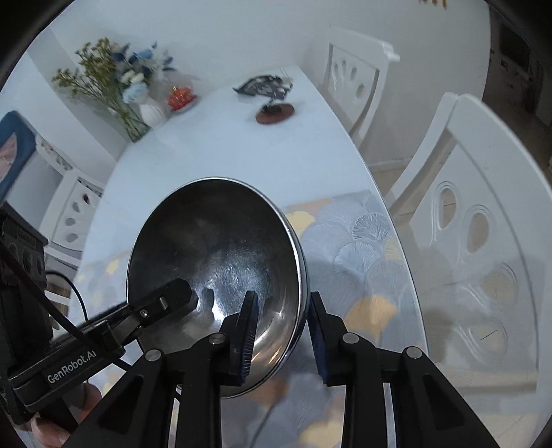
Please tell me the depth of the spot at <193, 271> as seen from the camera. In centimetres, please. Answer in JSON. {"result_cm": 14.8}
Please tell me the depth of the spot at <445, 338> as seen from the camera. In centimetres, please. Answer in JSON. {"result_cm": 19.6}
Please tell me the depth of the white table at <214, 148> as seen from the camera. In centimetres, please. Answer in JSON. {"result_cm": 43.0}
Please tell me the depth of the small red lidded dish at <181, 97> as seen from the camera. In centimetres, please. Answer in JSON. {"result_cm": 56.5}
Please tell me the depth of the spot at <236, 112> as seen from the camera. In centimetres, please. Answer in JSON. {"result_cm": 49.0}
